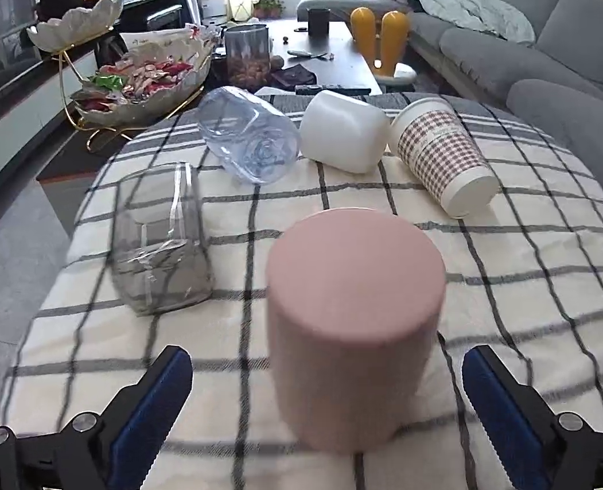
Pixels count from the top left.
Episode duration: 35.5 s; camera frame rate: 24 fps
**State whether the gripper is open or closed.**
The gripper is open.

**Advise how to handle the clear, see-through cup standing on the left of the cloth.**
Grip it gently and keep it steady.

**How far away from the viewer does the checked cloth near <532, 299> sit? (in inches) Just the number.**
8.1

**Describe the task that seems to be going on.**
The gripper seems to be about to pick up the upside-down pink cup from the table.

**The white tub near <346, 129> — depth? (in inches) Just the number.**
10.8

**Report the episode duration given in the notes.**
35.5 s

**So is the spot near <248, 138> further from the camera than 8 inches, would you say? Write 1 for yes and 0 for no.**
1

